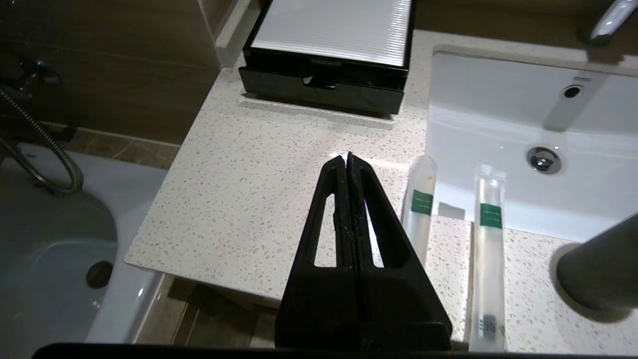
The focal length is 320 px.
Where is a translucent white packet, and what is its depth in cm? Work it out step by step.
Pixel: (488, 298)
Opposite edges: (473, 258), (503, 258)
Size in pixels = 503 − 473 = 30 px
Real size ≈ 3.0 cm
Depth = focal length × real size ÷ size in pixels = 320 × 3.0 ÷ 30 = 32.0 cm
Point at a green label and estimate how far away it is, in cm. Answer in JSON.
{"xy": [421, 198], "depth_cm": 37.1}
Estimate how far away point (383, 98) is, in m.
0.406
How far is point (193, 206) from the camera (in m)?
0.387
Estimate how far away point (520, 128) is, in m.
0.591
